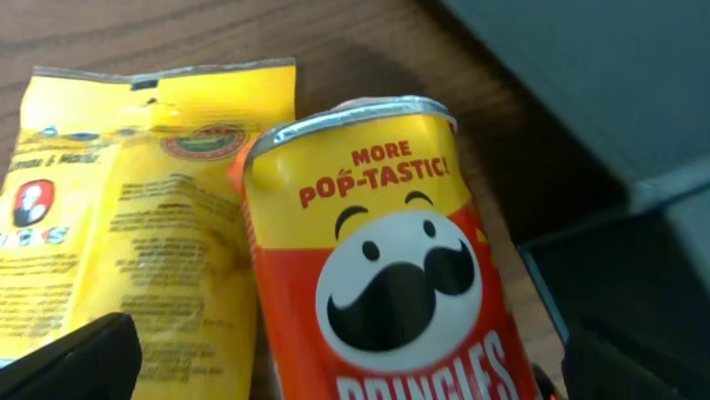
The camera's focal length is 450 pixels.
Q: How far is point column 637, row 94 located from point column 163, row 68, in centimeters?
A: 17 centimeters
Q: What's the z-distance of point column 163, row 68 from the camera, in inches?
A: 7 inches
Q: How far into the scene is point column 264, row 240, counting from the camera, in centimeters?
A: 11 centimeters
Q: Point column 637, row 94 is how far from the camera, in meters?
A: 0.10 meters
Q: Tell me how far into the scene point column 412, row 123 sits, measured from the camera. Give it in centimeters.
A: 11 centimeters
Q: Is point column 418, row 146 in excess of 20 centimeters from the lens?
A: nope
